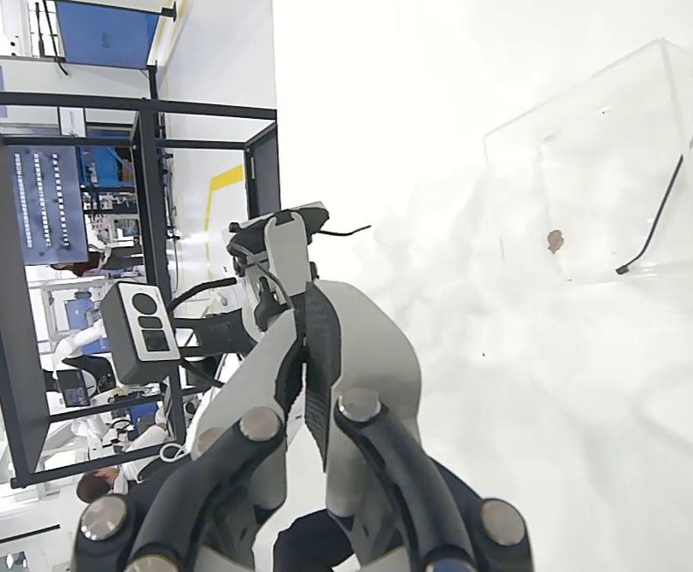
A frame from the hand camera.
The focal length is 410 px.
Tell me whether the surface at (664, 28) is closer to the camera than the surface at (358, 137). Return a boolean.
true

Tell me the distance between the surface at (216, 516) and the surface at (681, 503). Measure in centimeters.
24.7 centimeters

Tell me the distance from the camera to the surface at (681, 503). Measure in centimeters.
20.7 centimeters

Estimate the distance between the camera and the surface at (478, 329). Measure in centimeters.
31.5 centimeters

